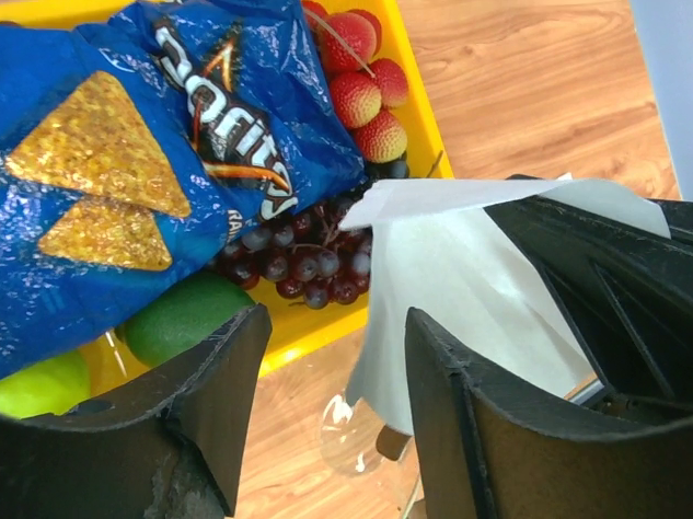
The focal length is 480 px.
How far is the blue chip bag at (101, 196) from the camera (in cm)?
22.5
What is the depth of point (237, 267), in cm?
31.2
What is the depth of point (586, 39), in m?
0.52
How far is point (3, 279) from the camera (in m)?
0.20
